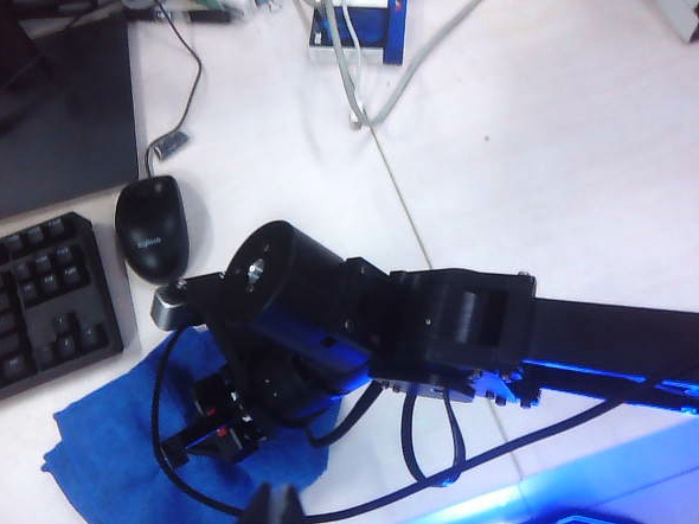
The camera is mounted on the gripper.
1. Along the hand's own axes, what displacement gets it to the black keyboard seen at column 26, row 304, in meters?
0.252 meters to the left, 0.164 meters down, 0.325 meters forward
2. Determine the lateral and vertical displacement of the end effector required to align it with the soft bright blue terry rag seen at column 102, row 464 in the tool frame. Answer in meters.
0.170 meters to the left, 0.252 meters down
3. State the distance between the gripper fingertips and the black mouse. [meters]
0.427 meters
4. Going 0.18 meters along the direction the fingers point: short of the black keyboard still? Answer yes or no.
yes
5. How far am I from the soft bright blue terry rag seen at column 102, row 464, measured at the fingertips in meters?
0.382 meters
